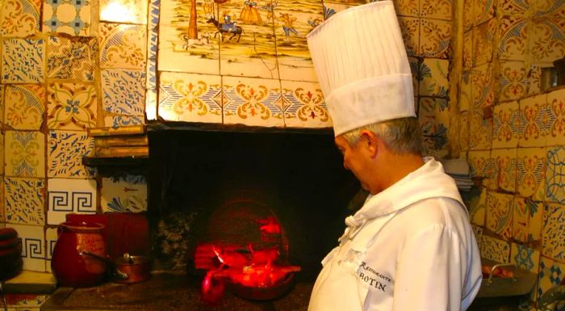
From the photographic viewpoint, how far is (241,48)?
1634mm

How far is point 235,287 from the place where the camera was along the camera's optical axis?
165cm

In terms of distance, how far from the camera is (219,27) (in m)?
1.65

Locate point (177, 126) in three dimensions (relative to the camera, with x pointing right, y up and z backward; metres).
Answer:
(-0.37, 0.10, -1.41)

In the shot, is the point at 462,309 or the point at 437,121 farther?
the point at 437,121

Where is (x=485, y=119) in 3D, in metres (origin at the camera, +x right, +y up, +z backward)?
(0.96, 0.17, -1.90)

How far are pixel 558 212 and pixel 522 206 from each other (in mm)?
186

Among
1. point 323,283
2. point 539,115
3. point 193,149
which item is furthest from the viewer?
point 193,149

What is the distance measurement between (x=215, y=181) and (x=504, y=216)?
1.30m

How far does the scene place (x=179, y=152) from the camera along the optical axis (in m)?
1.86

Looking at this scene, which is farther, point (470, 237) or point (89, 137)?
point (89, 137)

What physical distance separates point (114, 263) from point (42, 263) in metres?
0.46

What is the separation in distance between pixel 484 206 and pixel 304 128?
1.00 meters

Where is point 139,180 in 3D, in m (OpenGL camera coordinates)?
(-0.69, -0.12, -1.94)

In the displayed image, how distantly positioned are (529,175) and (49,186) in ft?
6.91

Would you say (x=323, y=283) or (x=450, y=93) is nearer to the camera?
(x=323, y=283)

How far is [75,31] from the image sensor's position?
1.92 meters

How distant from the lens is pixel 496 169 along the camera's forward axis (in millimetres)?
1791

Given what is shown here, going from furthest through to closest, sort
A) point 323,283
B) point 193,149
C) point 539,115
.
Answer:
point 193,149 → point 539,115 → point 323,283

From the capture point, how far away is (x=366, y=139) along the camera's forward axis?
97 centimetres

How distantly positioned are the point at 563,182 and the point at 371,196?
850mm

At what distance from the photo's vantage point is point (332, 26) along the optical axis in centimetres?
109

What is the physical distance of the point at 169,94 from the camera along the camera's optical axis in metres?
1.45
